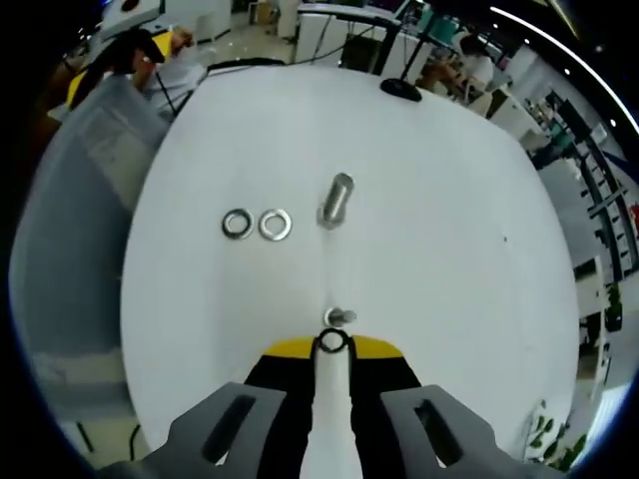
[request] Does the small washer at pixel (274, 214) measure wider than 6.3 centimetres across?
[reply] no
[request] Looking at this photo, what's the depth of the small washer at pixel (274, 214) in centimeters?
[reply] Approximately 22.0 centimetres.
